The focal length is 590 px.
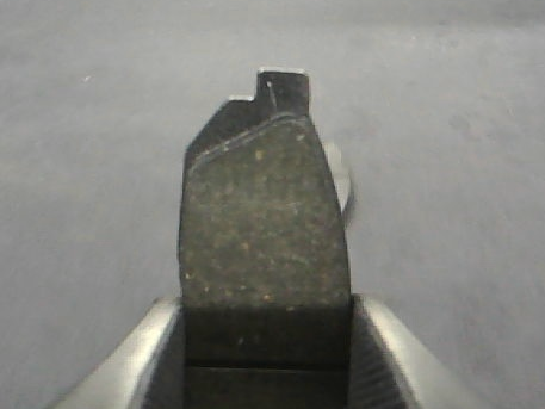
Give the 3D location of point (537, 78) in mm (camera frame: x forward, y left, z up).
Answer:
(669, -299, 143)

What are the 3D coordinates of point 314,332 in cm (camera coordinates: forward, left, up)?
(12.6, -0.9, -2.7)

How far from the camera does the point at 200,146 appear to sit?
0.459 ft

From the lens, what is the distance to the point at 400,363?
9.7 cm

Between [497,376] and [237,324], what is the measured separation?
34.1 centimetres

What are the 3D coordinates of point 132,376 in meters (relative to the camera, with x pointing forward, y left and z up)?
(0.092, 0.022, -0.027)

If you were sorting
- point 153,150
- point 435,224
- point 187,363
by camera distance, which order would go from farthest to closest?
1. point 153,150
2. point 435,224
3. point 187,363

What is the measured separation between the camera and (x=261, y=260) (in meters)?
0.13

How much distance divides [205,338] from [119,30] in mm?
717

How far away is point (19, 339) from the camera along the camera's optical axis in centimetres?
44.1

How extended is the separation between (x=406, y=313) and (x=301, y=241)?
0.34 meters

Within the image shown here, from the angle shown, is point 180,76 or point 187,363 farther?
point 180,76

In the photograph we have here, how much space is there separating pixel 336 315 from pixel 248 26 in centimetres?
69.8

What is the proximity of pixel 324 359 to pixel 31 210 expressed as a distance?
18.43 inches

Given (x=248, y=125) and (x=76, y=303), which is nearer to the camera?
(x=248, y=125)

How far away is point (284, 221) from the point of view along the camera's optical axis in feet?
0.43

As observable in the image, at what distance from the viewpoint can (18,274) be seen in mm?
482

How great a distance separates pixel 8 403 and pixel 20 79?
41.6 centimetres

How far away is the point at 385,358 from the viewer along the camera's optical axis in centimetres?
10.0

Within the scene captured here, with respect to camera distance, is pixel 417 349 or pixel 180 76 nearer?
pixel 417 349

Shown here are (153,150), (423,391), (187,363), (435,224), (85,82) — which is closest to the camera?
(423,391)

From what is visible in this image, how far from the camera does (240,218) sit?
0.425 feet

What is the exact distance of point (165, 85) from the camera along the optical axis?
676 mm
